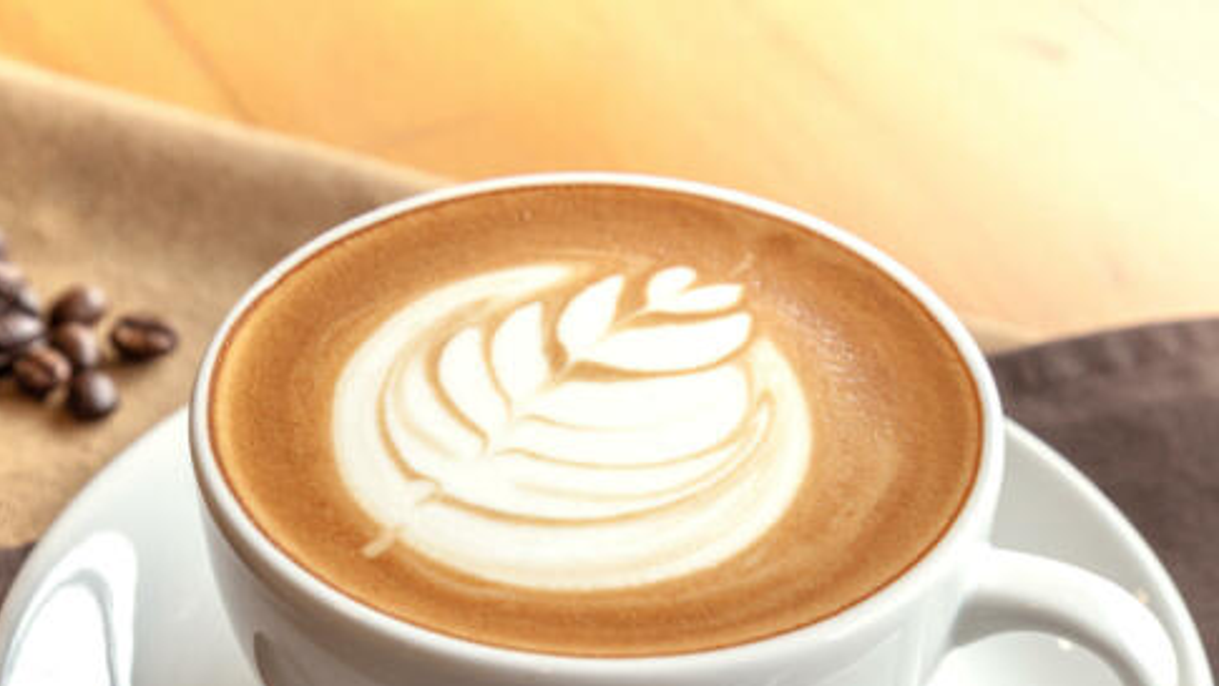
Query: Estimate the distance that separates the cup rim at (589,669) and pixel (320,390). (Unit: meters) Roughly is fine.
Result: about 0.07 m
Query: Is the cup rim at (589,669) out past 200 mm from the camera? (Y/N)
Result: Y
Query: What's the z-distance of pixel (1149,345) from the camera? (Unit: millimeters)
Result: about 443 mm
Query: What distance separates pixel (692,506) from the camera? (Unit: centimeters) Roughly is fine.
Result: about 33 cm
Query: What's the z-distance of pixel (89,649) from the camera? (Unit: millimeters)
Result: about 382 mm
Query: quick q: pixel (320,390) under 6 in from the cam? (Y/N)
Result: N
